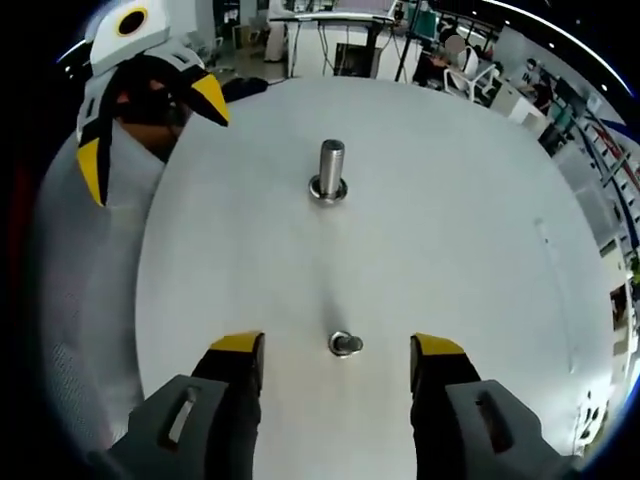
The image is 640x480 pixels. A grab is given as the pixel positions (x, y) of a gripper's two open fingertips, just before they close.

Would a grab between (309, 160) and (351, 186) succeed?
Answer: Yes

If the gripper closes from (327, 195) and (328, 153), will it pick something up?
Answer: Yes

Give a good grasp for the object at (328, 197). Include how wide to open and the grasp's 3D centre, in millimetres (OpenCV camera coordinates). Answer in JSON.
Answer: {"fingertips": [[310, 174], [348, 171]], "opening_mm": 34, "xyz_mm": [1, -62, 179]}

